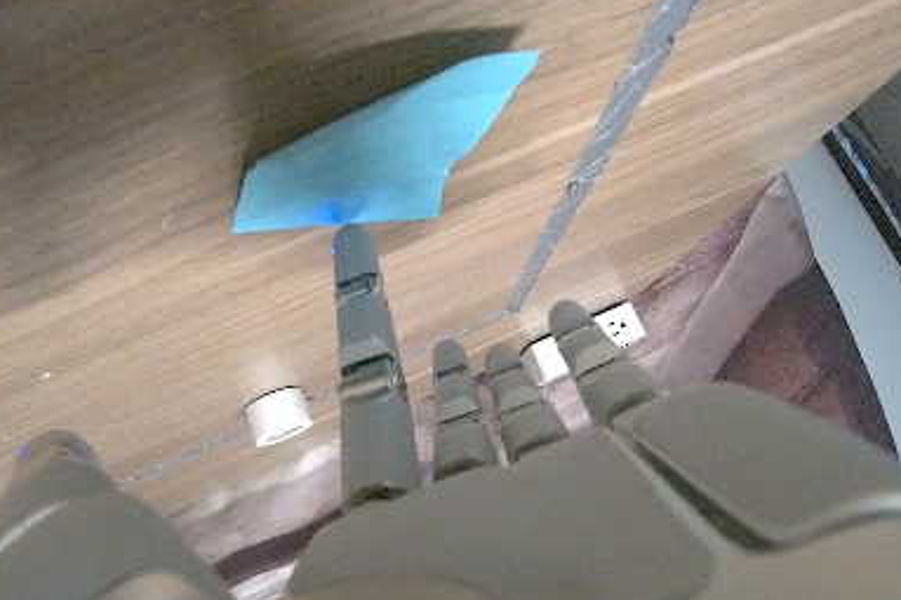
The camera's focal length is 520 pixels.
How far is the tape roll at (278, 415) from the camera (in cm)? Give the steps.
Actual size ≈ 4.2 cm
Edges: (248, 425), (308, 405)
Size in pixels = sqrt((308 - 248)^2 + (425 - 405)^2) = 63 px
Depth = focal length * actual size / size in pixels = 520 * 4.2 / 63 = 34.7 cm
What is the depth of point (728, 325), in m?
0.669
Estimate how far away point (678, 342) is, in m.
0.691
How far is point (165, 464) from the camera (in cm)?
41.7
